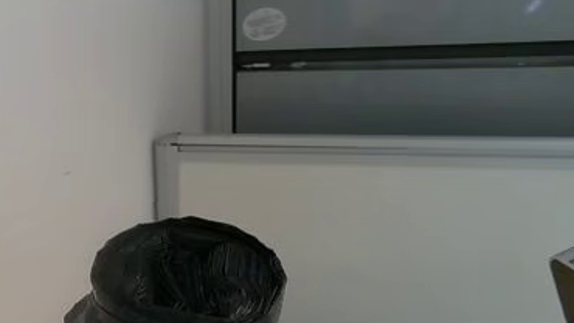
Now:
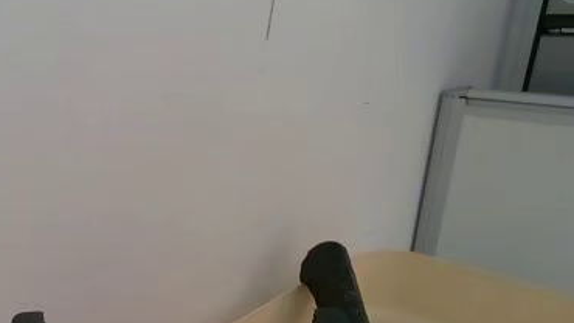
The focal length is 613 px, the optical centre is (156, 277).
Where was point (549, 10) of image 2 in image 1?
[239, 47]
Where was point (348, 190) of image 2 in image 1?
[68, 270]
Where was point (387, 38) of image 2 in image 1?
[75, 98]
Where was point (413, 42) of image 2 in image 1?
[108, 97]
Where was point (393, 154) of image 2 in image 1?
[114, 216]
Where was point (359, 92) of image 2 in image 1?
[54, 163]
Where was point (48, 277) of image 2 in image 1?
out of view
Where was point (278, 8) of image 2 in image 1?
out of view
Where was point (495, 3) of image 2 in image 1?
[189, 45]
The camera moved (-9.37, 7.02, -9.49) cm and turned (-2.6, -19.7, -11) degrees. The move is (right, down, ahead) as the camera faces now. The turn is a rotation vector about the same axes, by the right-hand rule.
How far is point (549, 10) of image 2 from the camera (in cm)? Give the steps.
Same point in image 1: (239, 47)
Lens distortion: too large to triangulate
Depth ≈ 98.1 cm
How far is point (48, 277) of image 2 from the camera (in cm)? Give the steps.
Same point in image 1: out of view, so can't triangulate
Depth ≈ 40.4 cm
